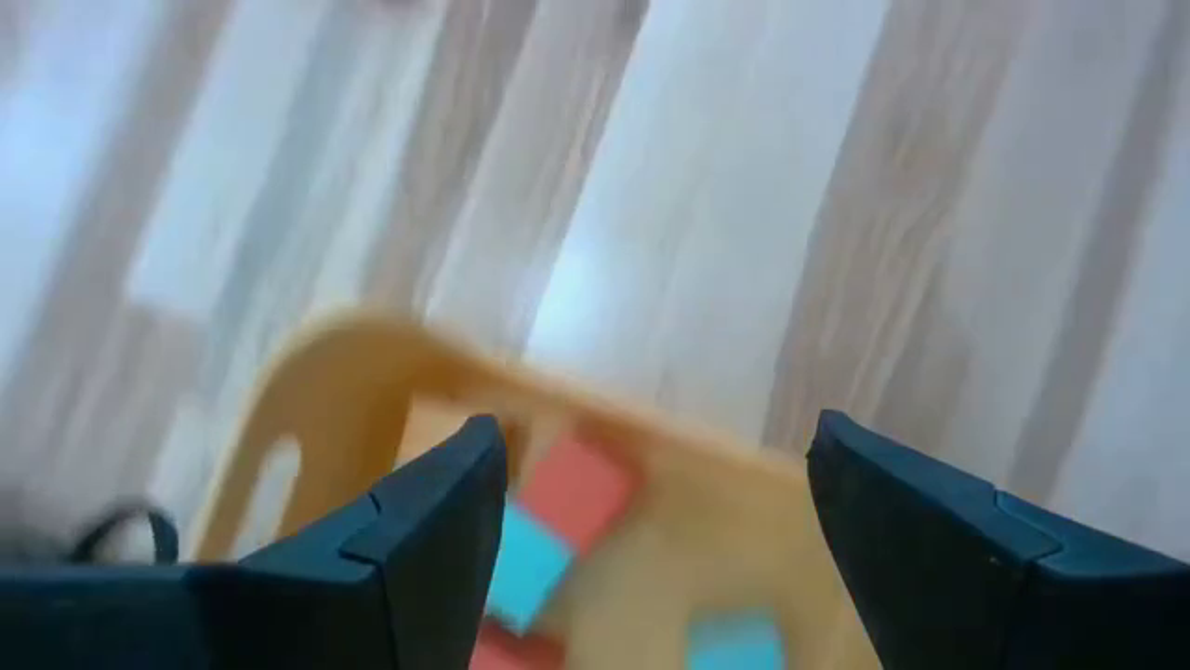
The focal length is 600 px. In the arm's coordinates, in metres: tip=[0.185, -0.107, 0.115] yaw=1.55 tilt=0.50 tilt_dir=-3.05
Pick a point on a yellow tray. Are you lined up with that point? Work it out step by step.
Yellow tray: at (333, 373)
Spot straight below the gripper: (648, 437)
Error right in the picture ~ -0.094 m
Error up in the picture ~ 0.019 m
Picture right, in the arm's axes = (cos(yaw), sin(yaw)) = (cos(1.55), sin(1.55)) = (0.021, 1.000)
Picture up, in the arm's axes = (-sin(yaw), cos(yaw)) = (-1.000, 0.021)
Move = error right * picture right + error up * picture up = -0.094 * (0.021, 1.000) + 0.019 * (-1.000, 0.021) = (-0.021, -0.094) m
Target = tip + move = (0.185, -0.107) + (-0.021, -0.094) = (0.164, -0.201) m
Length of the move = sqrt((-0.021)**2 + (-0.094)**2) = 0.096 m
Lined up (within 0.02 m)? 0.096 >= 0.02, so no
